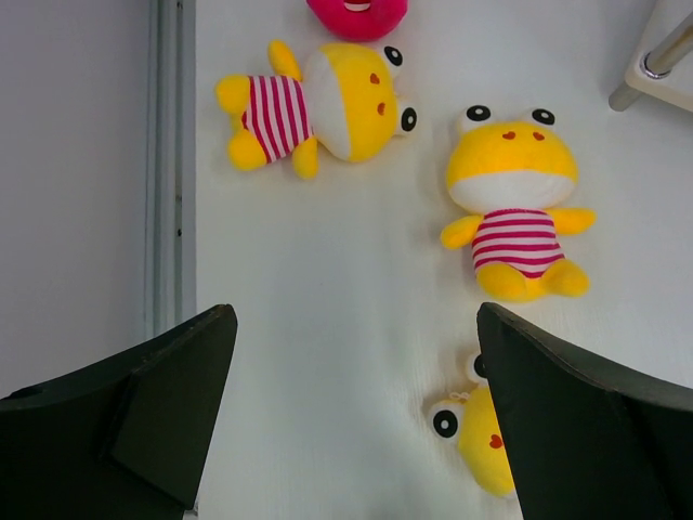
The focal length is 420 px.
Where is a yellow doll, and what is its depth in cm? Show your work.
Location: (511, 170)
Edge pixels: (453, 198), (591, 210)
Size in pixels = √((591 − 453)² + (210 − 198)²) = 139 px
Real size ≈ 12.9 cm
Depth = focal length × real size / size in pixels = 420 × 12.9 / 139 = 39.0 cm
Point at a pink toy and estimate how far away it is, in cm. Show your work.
Location: (357, 21)
Edge pixels: (321, 20), (401, 20)
Size in pixels = 401 − 321 = 80 px
Real size ≈ 8.9 cm
Depth = focal length × real size / size in pixels = 420 × 8.9 / 80 = 46.7 cm
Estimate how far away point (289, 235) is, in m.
0.465
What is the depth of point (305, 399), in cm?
43.2
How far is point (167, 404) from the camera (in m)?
0.098
